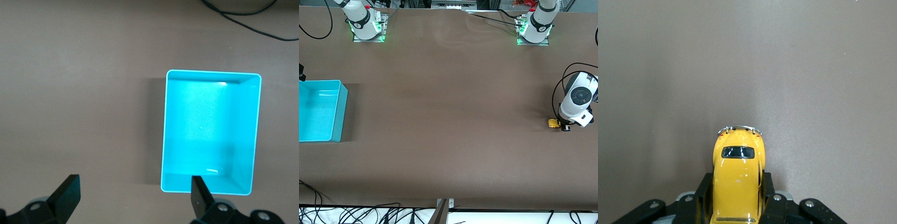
i need the depth for the point at (228, 140)
Tell me briefly.
=> The point at (228, 140) lies at roughly 587 mm from the camera.
What distance is the turquoise bin at pixel (245, 134) from the camera at? Tell me briefly.
=> The distance between the lens and the turquoise bin at pixel (245, 134) is 523 mm.
I need the actual distance from the turquoise bin at pixel (245, 134) to the point at (285, 146), not the on-screen one. Tell me briefly.
=> Going straight from the turquoise bin at pixel (245, 134) to the point at (285, 146) covers 179 mm.
Could you estimate how far the point at (285, 146) is from the camera? Tell me briefly.
=> Relative to the camera, the point at (285, 146) sits at a depth of 588 mm.
